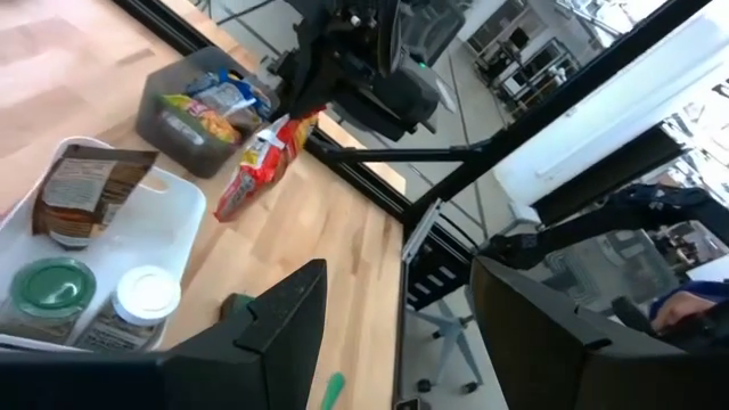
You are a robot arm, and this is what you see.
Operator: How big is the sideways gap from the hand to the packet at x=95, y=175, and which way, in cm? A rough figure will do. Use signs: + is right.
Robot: -26
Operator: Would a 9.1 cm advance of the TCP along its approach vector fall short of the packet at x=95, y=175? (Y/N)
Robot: Y.
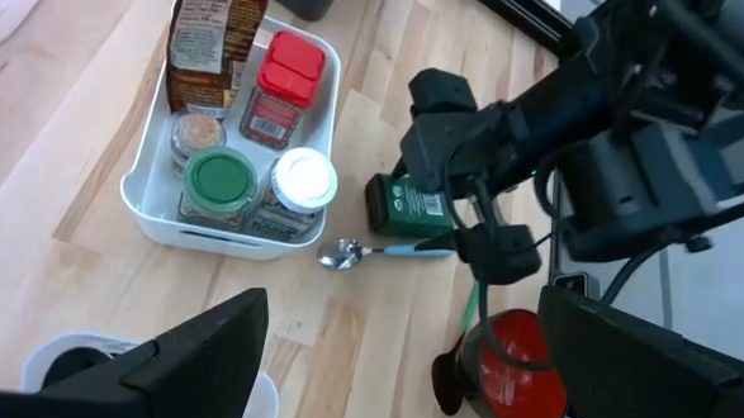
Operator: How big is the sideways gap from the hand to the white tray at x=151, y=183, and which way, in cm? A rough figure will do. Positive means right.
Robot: -19
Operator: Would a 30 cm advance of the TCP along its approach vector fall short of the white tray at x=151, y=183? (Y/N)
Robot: N.
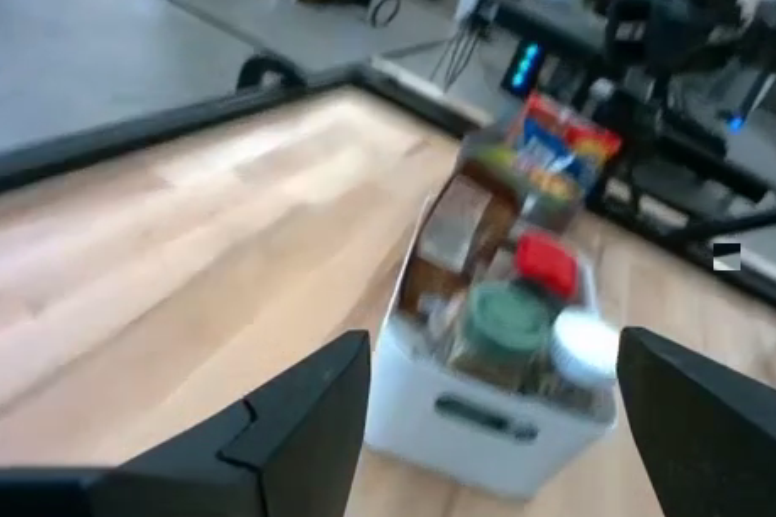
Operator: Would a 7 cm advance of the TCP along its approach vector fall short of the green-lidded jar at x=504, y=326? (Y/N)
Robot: Y.
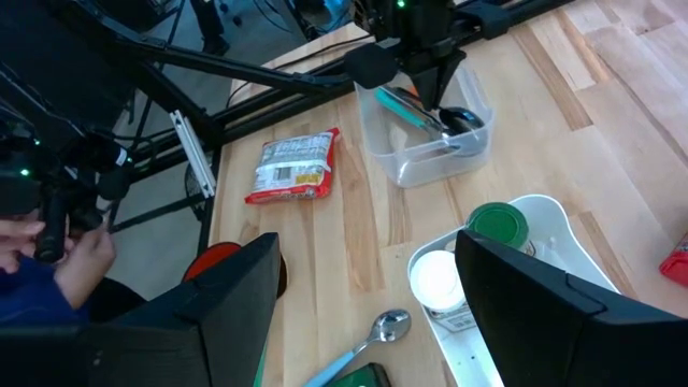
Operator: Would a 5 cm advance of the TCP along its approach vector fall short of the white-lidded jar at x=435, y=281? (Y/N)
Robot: Y.
